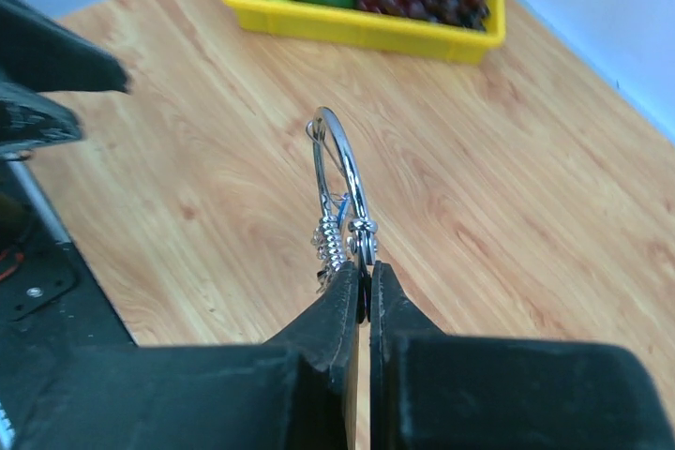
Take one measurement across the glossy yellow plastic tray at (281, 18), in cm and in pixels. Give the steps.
Physical size ~ 32.8 cm
Opposite edges: (262, 32), (504, 32)
Apparent size = 504 - 262 = 242 px
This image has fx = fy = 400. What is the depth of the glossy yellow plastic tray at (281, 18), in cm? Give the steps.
Depth = focal length * physical size / apparent size = 400 * 32.8 / 242 = 54.2 cm
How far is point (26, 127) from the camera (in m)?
0.157
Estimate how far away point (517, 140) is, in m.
0.545
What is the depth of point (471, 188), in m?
0.511
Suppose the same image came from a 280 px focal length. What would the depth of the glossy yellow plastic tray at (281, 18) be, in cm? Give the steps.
Depth = focal length * physical size / apparent size = 280 * 32.8 / 242 = 38.0 cm
